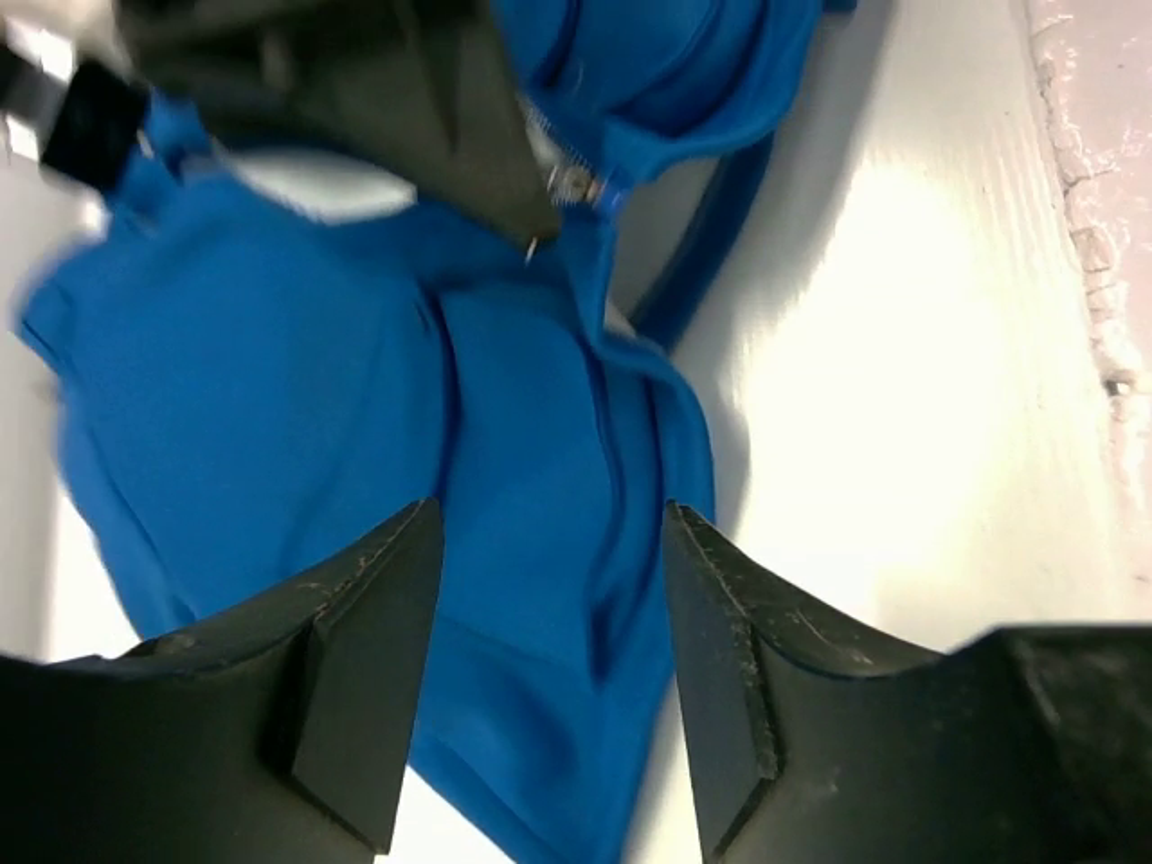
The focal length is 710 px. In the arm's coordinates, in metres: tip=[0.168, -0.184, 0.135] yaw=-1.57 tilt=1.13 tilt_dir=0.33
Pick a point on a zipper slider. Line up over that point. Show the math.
Zipper slider: at (573, 184)
Where the gripper would land: (770, 529)
Error right in the image ≈ -0.024 m
Error up in the image ≈ 0.103 m
Image right, in the arm's axes = (cos(yaw), sin(yaw)) = (cos(-1.57), sin(-1.57)) = (0.001, -1.000)
Image up, in the arm's axes = (-sin(yaw), cos(yaw)) = (1.000, 0.001)
Move = error right × image right + error up × image up = -0.024 × (0.001, -1.000) + 0.103 × (1.000, 0.001) = (0.103, 0.024) m
Goal = tip + move = (0.168, -0.184) + (0.103, 0.024) = (0.271, -0.160) m
Length of the move = √(0.103² + 0.024²) = 0.106 m
Lined up before the move (within 0.02 m)? 0.106 ≥ 0.02, so no
